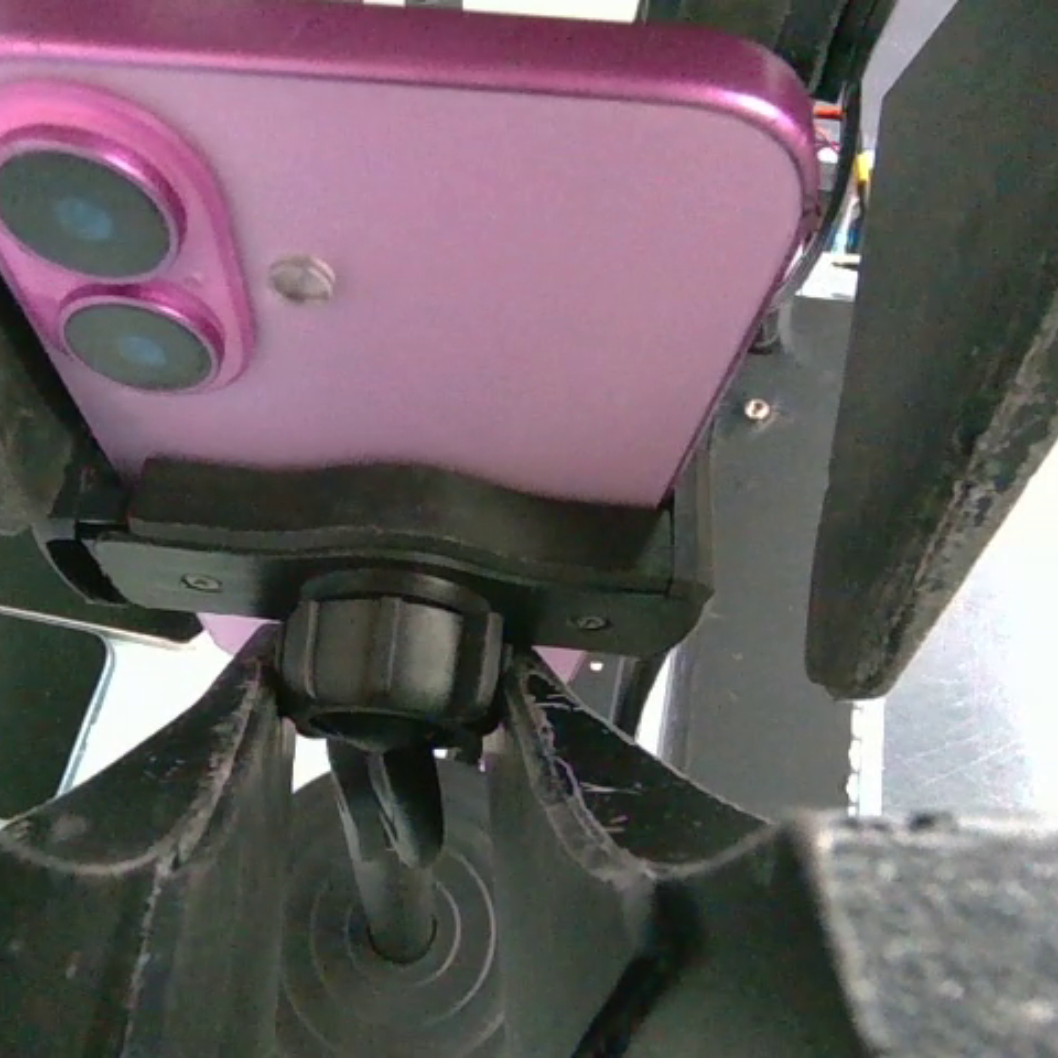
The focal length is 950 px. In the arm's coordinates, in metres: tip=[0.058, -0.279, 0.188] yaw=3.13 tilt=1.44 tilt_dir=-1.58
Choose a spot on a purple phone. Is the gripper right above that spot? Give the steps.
Purple phone: at (384, 232)
Where the gripper would land: (399, 644)
Gap right in the picture ≈ 0.003 m
Gap up in the picture ≈ -0.002 m
Picture right, in the arm's axes = (cos(yaw), sin(yaw)) = (cos(3.13), sin(3.13)) = (-1.000, 0.012)
Picture up, in the arm's axes = (-sin(yaw), cos(yaw)) = (-0.012, -1.000)
Move = gap right × picture right + gap up × picture up = 0.003 × (-1.000, 0.012) + (-0.002) × (-0.012, -1.000) = (-0.003, 0.002) m
New position = tip + move = (0.058, -0.279) + (-0.003, 0.002) = (0.055, -0.277) m
Distance to move = √((-0.003)² + 0.002²) = 0.004 m
Lined up (within 0.02 m)? 0.004 < 0.02, so yes
